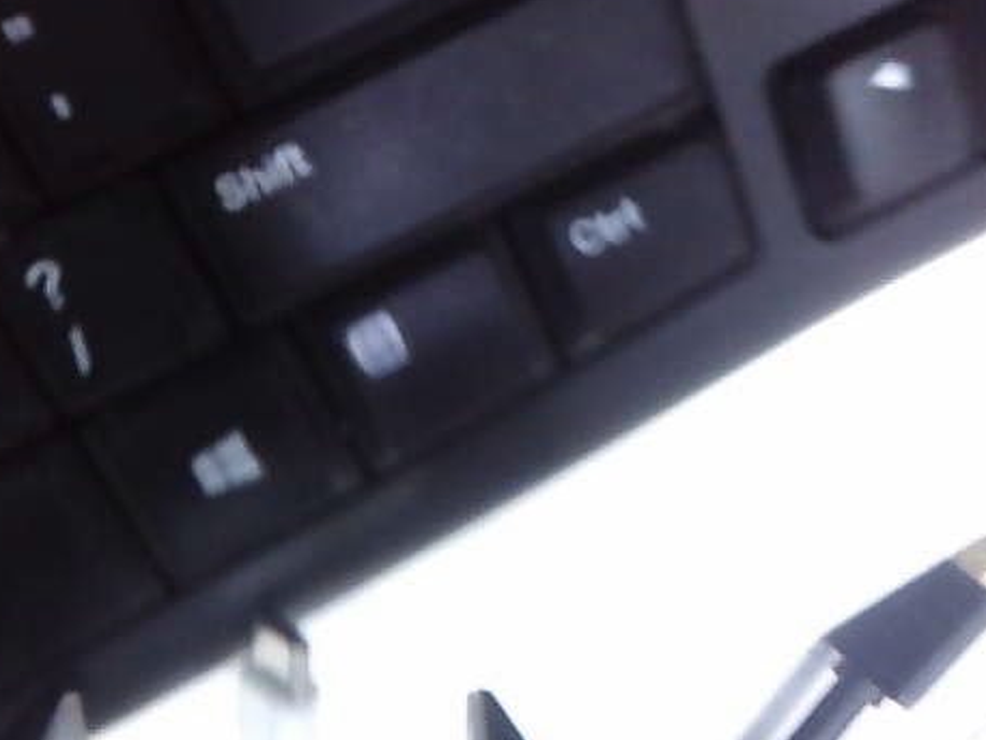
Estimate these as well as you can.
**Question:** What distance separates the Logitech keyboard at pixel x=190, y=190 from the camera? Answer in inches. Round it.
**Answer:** 3 inches.

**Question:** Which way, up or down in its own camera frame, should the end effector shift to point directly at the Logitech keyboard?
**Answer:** Up.

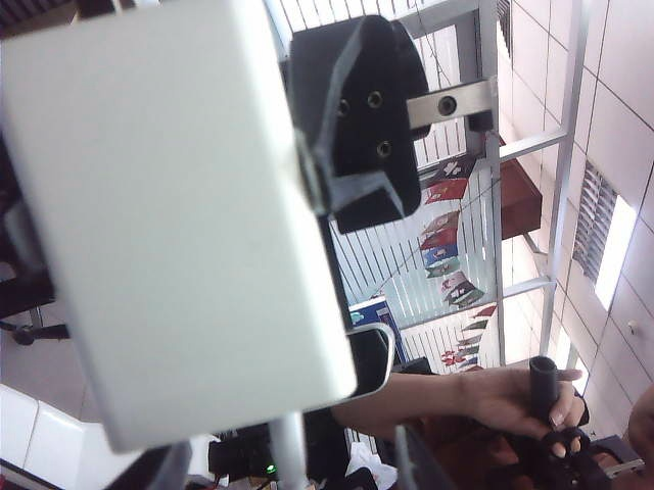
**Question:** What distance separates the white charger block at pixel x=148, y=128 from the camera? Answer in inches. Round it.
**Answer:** 3 inches.

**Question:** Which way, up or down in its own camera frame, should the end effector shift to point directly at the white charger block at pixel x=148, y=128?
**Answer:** Up.

